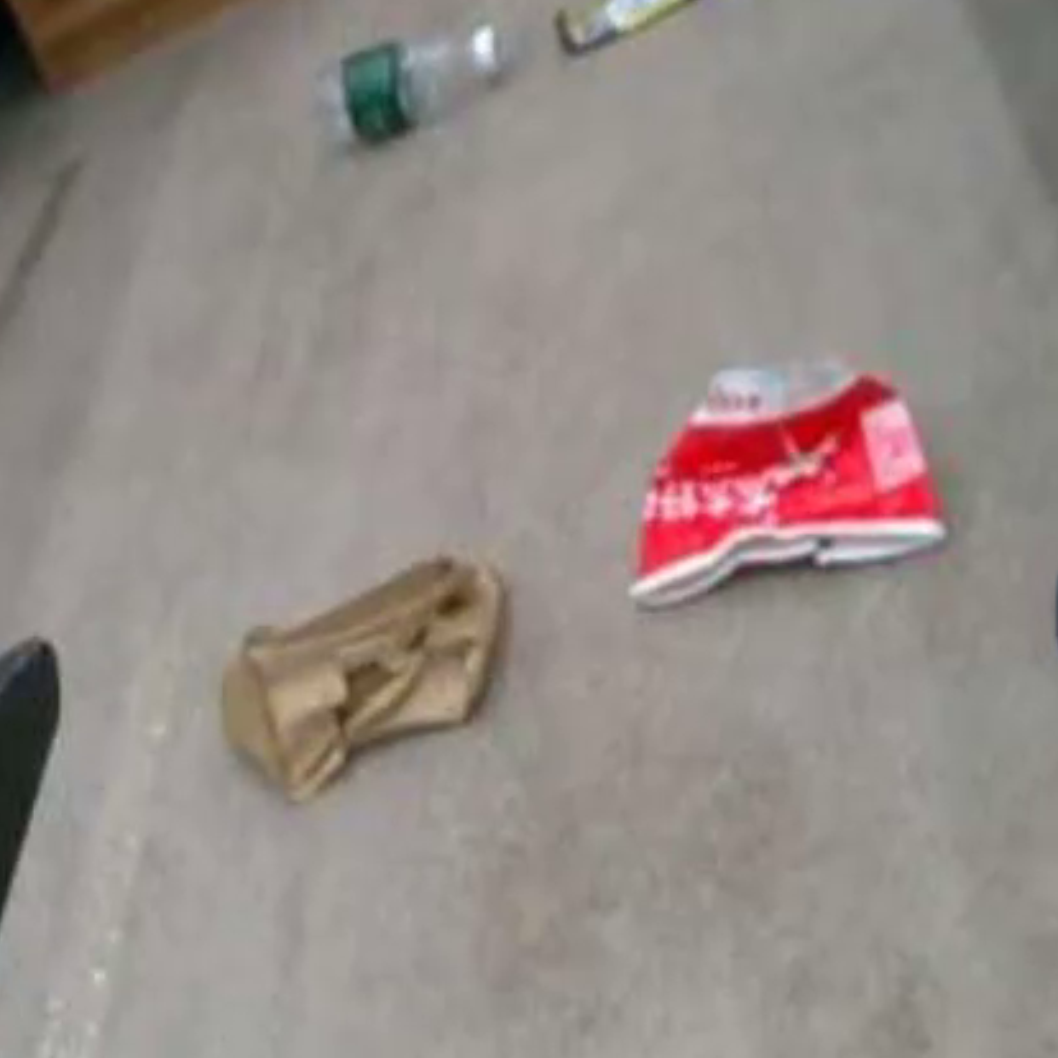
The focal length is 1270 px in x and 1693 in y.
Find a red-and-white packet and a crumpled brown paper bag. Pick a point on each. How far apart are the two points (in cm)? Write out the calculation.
Red-and-white packet: pixel (783, 481), depth ≈ 69.4 cm
Crumpled brown paper bag: pixel (364, 675), depth ≈ 72.8 cm
Difference in the image plane ≈ 24.6 cm
Depth difference = 72.8 − 69.4 = 3.4 cm
Straight-line distance = √(difference in the image plane² + depth difference²) = √(24.6² + 3.4²) = 24.8 cm
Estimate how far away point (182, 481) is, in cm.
99.3
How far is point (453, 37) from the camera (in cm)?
128.3
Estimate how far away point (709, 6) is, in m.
1.099
